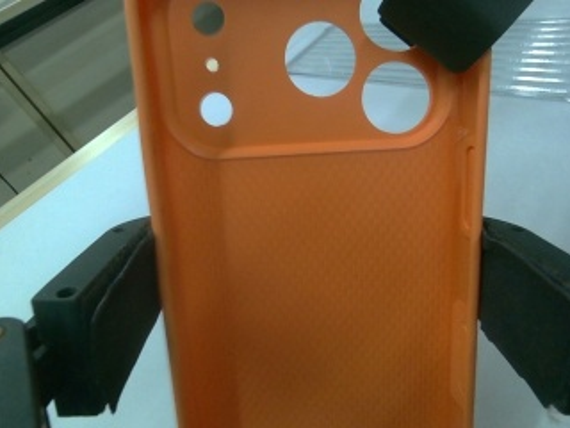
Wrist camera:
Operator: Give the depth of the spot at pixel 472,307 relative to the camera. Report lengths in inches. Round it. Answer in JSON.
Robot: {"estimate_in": 3}
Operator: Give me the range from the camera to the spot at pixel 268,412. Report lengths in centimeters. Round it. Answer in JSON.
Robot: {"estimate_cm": 9}
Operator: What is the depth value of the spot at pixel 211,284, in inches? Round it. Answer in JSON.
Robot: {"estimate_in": 3}
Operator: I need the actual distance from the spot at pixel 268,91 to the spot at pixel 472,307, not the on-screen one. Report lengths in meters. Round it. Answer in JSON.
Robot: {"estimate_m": 0.07}
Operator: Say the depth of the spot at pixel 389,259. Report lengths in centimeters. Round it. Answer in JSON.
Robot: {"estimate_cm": 9}
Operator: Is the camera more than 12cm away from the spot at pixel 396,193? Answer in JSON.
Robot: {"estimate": false}
